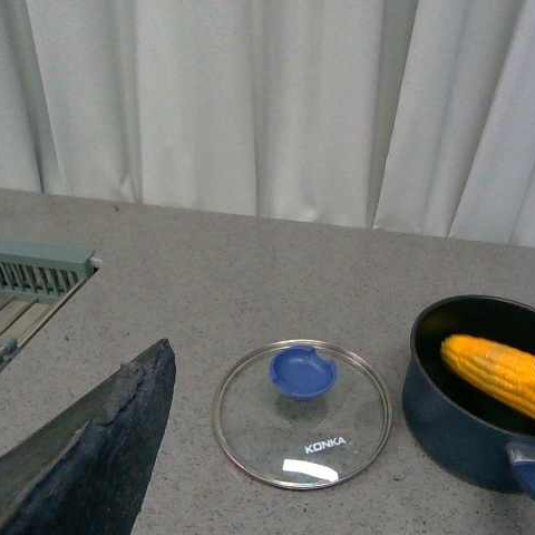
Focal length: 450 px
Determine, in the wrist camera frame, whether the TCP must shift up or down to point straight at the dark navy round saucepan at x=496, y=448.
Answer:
down
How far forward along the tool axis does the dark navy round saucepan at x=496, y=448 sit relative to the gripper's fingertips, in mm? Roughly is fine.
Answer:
141
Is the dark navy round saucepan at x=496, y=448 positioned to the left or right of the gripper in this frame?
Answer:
right
